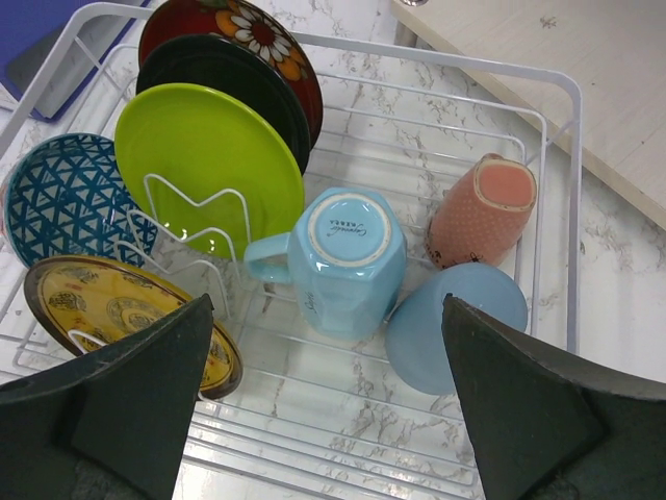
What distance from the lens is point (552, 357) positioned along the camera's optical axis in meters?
0.089

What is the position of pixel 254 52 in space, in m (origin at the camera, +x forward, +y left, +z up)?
(0.283, 0.054, 0.139)

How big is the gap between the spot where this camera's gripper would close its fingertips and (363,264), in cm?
7.9

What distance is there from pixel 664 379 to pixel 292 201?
32.8 cm

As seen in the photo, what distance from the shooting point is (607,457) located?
0.062m

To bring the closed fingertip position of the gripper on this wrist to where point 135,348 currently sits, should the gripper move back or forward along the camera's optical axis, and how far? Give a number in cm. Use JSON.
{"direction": "back", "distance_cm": 5.3}

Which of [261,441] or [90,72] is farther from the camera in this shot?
[90,72]

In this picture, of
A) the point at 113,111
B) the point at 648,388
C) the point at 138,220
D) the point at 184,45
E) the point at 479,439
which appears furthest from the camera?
the point at 113,111

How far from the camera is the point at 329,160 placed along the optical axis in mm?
407

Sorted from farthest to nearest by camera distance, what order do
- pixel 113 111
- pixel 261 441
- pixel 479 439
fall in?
pixel 113 111, pixel 261 441, pixel 479 439

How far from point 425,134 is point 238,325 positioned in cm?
26.1

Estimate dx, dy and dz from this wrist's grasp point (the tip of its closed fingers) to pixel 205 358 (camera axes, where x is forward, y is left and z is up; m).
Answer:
(-0.007, 0.042, -0.017)

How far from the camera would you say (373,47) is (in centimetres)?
31.2

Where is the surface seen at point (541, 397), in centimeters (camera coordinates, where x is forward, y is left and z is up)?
(8.0, -4.2, -2.9)

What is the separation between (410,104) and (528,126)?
122mm

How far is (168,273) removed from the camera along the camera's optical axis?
0.366m

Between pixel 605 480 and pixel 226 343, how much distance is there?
0.235m

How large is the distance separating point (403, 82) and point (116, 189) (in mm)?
307

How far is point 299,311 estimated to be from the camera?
1.154 feet

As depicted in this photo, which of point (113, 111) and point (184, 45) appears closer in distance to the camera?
point (184, 45)

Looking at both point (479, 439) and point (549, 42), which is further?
point (549, 42)

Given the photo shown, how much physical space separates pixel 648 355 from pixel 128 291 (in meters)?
0.400

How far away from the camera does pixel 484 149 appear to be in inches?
15.99

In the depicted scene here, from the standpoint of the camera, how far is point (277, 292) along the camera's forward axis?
14.11 inches

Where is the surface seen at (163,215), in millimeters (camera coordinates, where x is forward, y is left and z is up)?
(326, 134, 29)

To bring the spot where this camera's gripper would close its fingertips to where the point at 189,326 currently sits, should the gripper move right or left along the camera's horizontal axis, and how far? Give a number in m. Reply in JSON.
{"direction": "left", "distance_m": 0.042}

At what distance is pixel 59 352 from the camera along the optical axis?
34.4 cm
